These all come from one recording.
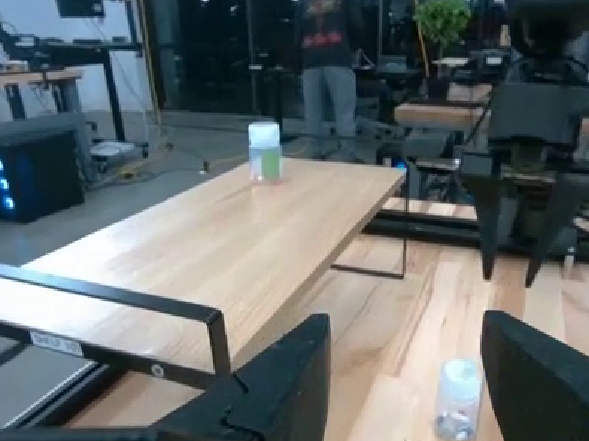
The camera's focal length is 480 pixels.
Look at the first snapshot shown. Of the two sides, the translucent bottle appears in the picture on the right.
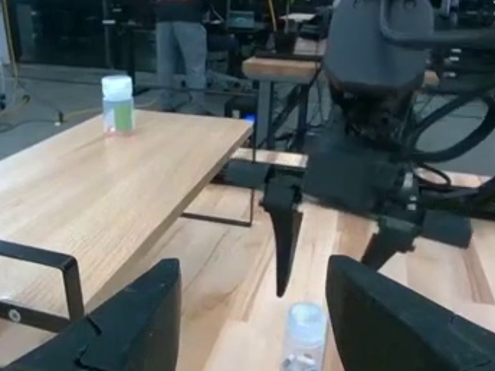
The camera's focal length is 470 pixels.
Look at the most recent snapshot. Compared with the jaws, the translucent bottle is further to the left in the image.
